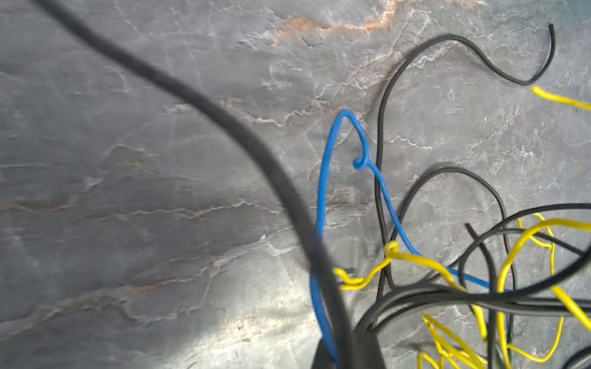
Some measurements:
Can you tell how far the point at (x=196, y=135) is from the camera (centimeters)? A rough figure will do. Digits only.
14
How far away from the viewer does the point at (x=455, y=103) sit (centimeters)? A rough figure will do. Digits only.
20
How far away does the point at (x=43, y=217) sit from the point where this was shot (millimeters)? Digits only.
121
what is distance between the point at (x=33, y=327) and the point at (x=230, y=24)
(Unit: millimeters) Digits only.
130
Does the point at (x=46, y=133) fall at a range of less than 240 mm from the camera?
yes
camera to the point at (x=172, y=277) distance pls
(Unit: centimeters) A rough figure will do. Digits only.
14
